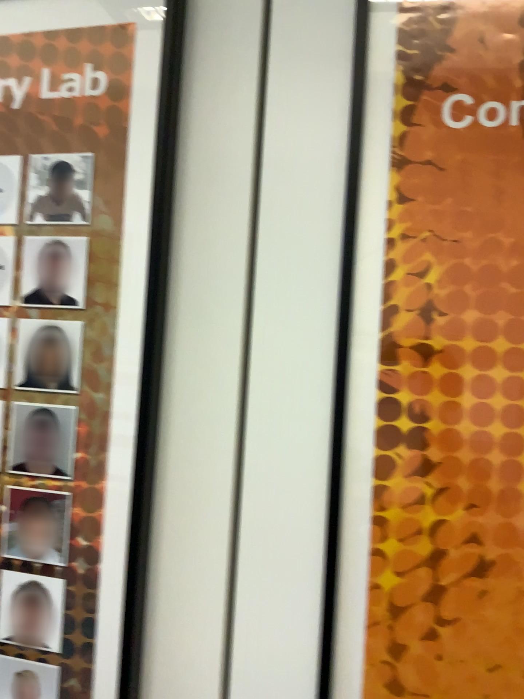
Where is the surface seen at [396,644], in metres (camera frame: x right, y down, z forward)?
(0.12, 0.27, 0.51)

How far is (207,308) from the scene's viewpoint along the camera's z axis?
597 mm

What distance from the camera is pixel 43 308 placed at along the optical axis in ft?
2.09

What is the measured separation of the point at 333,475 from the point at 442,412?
4.5 inches

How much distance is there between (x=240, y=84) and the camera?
0.60 meters

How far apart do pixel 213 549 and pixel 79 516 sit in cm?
14

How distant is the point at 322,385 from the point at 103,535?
0.88ft

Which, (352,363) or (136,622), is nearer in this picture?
(352,363)

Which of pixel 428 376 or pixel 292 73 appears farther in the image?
pixel 292 73

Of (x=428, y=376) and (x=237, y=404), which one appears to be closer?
(x=428, y=376)

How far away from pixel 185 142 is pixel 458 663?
0.56 metres

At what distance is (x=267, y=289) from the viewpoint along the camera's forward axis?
0.59 meters

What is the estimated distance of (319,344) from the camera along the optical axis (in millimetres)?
572

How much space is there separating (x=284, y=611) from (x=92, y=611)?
195mm

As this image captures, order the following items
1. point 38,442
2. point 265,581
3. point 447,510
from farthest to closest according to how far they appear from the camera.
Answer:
1. point 38,442
2. point 265,581
3. point 447,510

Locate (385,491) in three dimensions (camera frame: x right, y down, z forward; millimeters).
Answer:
(112, 135, 525)

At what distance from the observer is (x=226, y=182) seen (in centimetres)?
60

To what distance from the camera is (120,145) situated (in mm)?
617

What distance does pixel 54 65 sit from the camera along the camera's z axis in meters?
0.64

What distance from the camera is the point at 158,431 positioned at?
613mm

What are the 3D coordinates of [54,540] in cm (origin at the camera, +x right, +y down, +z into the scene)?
(-21, 21, 61)

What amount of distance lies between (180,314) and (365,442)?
0.23 m

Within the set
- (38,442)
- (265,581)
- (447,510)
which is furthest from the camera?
(38,442)
